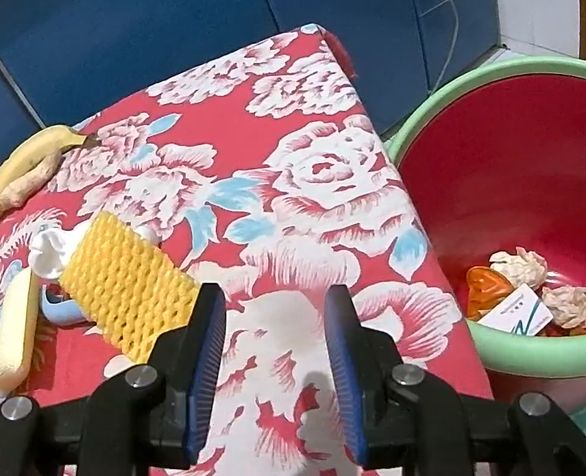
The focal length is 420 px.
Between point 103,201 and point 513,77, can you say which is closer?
point 513,77

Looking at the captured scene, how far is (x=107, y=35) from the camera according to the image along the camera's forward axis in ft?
1.883

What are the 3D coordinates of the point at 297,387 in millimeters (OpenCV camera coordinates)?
(2, 68, 182)

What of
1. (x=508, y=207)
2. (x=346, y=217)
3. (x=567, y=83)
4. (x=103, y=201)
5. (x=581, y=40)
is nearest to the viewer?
(x=346, y=217)

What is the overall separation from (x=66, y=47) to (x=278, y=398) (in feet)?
2.056

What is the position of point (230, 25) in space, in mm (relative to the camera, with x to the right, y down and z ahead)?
(-111, -380, 683)

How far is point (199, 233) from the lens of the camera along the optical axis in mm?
266

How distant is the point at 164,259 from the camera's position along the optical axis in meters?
0.222

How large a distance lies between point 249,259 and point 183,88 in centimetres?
27.3

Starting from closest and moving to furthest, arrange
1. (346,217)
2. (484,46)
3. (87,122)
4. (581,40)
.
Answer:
(346,217)
(87,122)
(581,40)
(484,46)

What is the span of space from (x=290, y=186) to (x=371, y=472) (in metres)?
0.176

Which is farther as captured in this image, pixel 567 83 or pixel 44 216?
pixel 44 216

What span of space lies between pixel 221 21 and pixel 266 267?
0.601 metres

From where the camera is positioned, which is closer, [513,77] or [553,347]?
[553,347]

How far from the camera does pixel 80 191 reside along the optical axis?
360 millimetres

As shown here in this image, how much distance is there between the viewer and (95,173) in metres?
0.373

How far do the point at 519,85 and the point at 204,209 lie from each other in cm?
26.6

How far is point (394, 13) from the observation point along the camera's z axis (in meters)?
0.867

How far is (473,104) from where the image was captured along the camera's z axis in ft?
1.016

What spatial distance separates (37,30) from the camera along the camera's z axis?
503 millimetres

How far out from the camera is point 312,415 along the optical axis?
17.1 cm

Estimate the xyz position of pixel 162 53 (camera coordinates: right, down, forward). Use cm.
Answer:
(-22.4, -31.1, 64.4)

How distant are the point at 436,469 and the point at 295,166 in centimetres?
23.8
